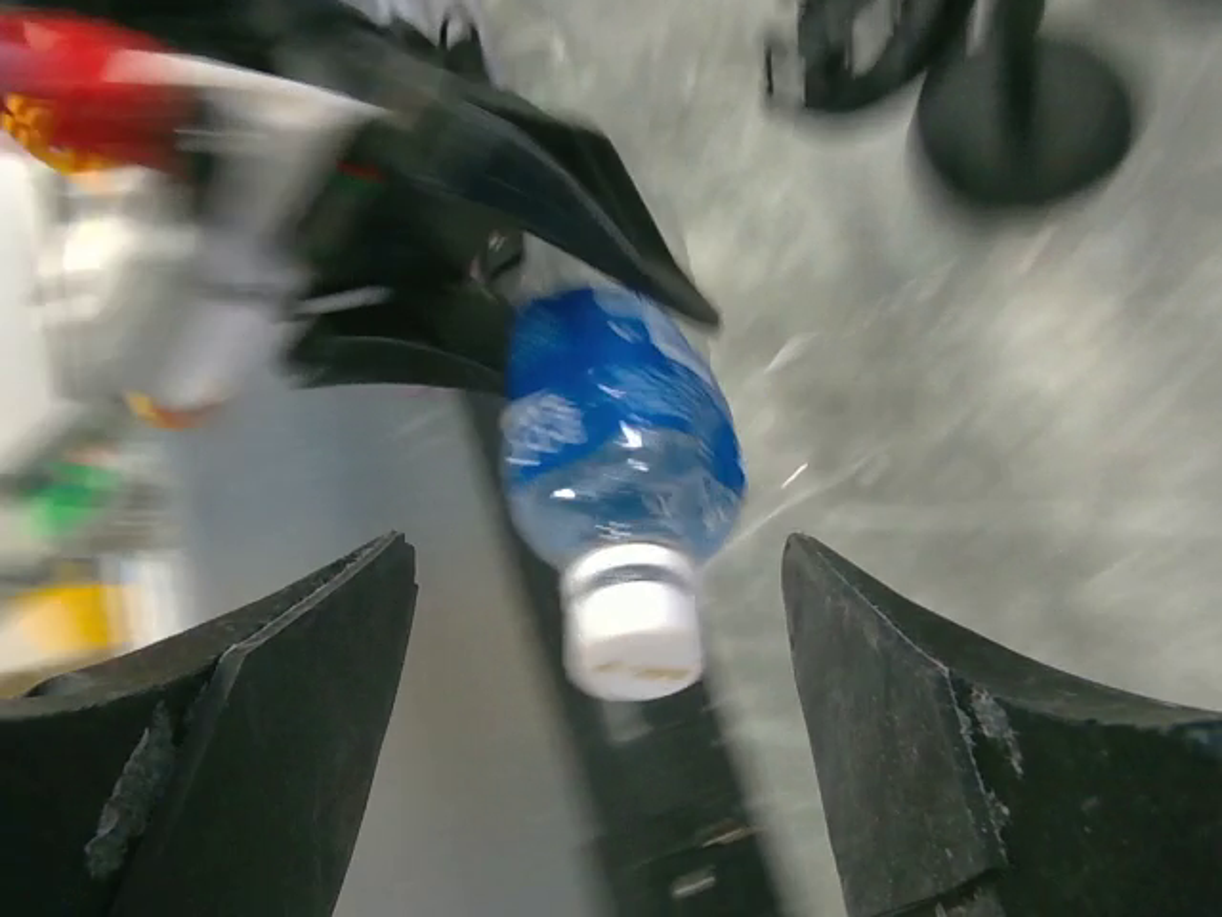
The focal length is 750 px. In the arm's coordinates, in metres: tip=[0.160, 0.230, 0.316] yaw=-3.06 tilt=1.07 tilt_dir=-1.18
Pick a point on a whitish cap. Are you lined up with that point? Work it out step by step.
Whitish cap: pixel (629, 633)
Going straight down, the gripper lands at: (644, 546)
Error right in the picture ≈ 0.002 m
Error up in the picture ≈ -0.018 m
Picture right, in the arm's axes = (cos(yaw), sin(yaw)) = (cos(-3.06), sin(-3.06)) = (-0.997, -0.082)
Picture up, in the arm's axes = (-sin(yaw), cos(yaw)) = (0.082, -0.997)
Move = error right × picture right + error up × picture up = 0.002 × (-0.997, -0.082) + (-0.018) × (0.082, -0.997) = (-0.003, 0.018) m
Target = tip + move = (0.160, 0.230) + (-0.003, 0.018) = (0.157, 0.248) m
Distance to move = √((-0.003)² + 0.018²) = 0.018 m
Lined up (within 0.02 m)? 0.018 < 0.02, so yes
